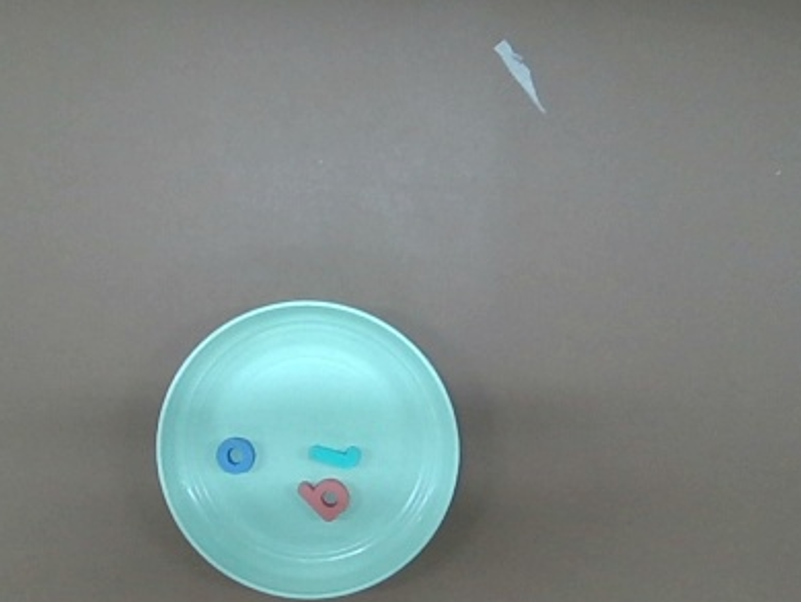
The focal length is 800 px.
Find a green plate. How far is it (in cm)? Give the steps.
Position in the image: (292, 377)
Edges: (157, 449), (459, 449)
Size in the image = 459 − 157 = 302 px
True size ≈ 19.8 cm
Distance from the camera = focal length × true size ÷ size in the image = 800 × 19.8 ÷ 302 = 52.5 cm
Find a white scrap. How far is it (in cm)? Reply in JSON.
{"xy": [508, 52], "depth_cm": 52.0}
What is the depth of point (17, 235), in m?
0.54
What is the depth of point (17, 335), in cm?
54.8
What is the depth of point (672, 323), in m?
0.53
